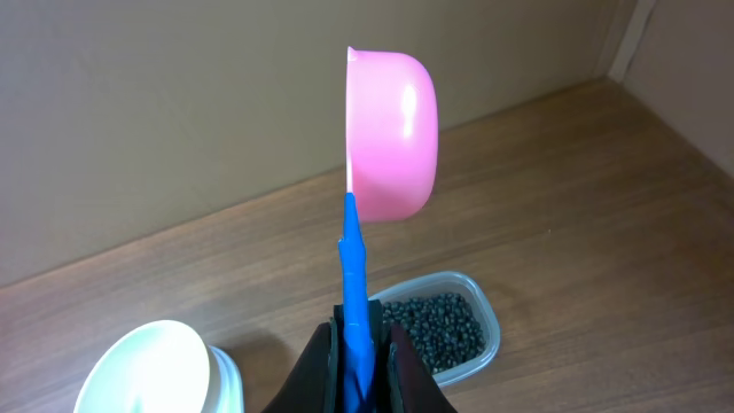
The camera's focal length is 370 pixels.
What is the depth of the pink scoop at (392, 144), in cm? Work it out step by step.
Real span ≈ 6.6 cm
Edges: (392, 53), (392, 219)
Span in the image = 219 − 53 = 166 px
Distance from the camera = focal length × real span / span in the image = 370 × 6.6 / 166 = 14.7 cm
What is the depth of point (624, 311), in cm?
45.5
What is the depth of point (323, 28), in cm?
48.8
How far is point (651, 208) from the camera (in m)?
0.524
